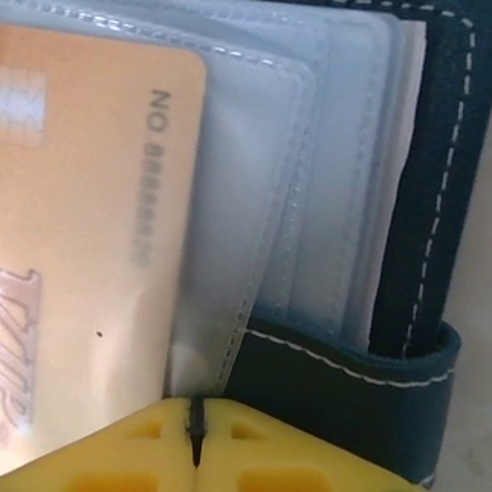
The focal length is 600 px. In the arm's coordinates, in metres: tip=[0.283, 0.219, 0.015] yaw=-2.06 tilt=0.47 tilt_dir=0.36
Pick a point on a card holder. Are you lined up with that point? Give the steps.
Card holder: at (451, 138)
Going straight down, the gripper lands at: (214, 412)
Offset right in the picture ≈ 0.033 m
Offset up in the picture ≈ 0.046 m
Picture right, in the arm's axes = (cos(yaw), sin(yaw)) = (cos(-2.06), sin(-2.06)) = (-0.470, -0.883)
Picture up, in the arm's axes = (-sin(yaw), cos(yaw)) = (0.883, -0.470)
Move = offset right × picture right + offset up × picture up = 0.033 × (-0.470, -0.883) + 0.046 × (0.883, -0.470) = (0.025, -0.051) m
Target = tip + move = (0.283, 0.219) + (0.025, -0.051) = (0.308, 0.168) m
Length of the move = √(0.025² + (-0.051)²) = 0.057 m
Lined up (within 0.02 m)? 0.057 ≥ 0.02, so no
